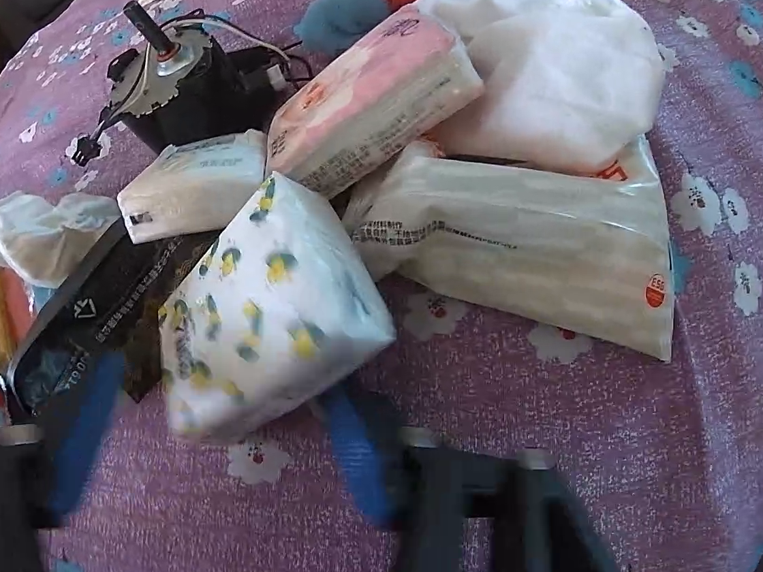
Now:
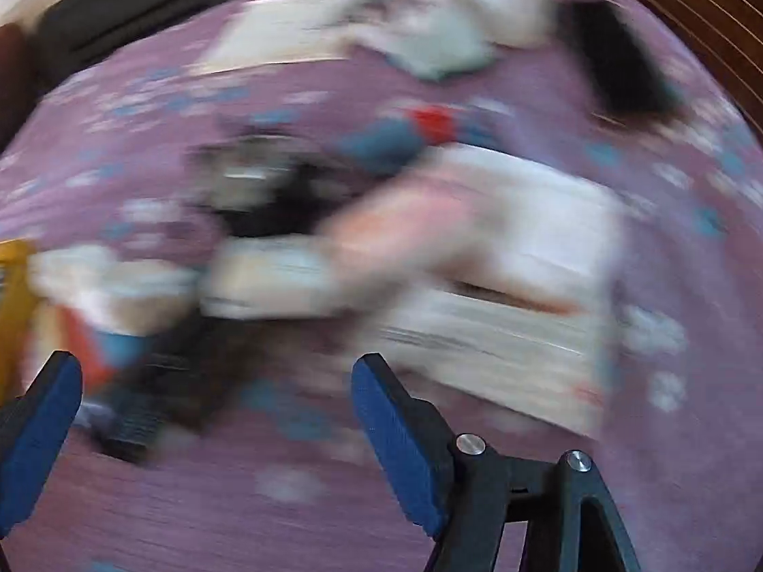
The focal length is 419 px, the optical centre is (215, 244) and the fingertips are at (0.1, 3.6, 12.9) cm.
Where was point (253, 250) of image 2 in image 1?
[172, 154]
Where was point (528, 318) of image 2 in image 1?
[562, 186]
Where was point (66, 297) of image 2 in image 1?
out of view
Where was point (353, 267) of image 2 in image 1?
[292, 149]
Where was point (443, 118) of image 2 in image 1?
out of view
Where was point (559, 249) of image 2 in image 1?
[590, 86]
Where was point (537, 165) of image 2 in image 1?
out of view
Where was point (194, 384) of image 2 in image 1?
[117, 333]
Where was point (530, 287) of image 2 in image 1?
[556, 145]
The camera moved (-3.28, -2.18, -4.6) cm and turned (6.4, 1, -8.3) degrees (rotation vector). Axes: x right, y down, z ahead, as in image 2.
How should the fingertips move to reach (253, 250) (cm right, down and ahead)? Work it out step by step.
Match in image 1: (172, 154)
Lens distortion: small
Corrected for the turn = (172, 154) rotated by (-6.4, -1, 8.3) degrees = (175, 196)
Shift in x = 175 - 253 = -78 px
Pixels from centre = 175 - 215 = -40 px
Depth = (focal length × move right - pixels from centre × move ahead) / shift = (419 × (-3.28) - (-40) × (-4.6)) / (-78) = (-1374.32 - 184) / (-78) = -1558.32 / (-78) = 20.0 cm
Right of the camera = (x - centre x) × depth / focal length = (253 - 215) × 20.0 / 419 = 1.8 cm
Down from the camera = (y - centre y) × depth / focal length = (250 - 244) × 20.0 / 419 = 0.3 cm
From the fingertips = (right, down, depth) - fingertips = (1.8, 0.3, 20.0) - (0.1, 3.6, 12.9) = (1.7, -3.3, 7.1) cm
Between the fingers? no
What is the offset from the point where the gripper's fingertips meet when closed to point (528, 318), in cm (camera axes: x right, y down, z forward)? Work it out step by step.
Match in image 1: (562, 186)
Lens distortion: too large to triangulate
Estimated depth ≈ 12.3 cm
Right of the camera ≈ 11.7 cm
Down from the camera ≈ 2.8 cm
From the fingertips = (right, down, depth) - fingertips = (11.7, 2.8, 12.3) - (0.1, 3.6, 12.9) = (11.6, -0.8, -0.6) cm
Between the fingers? no
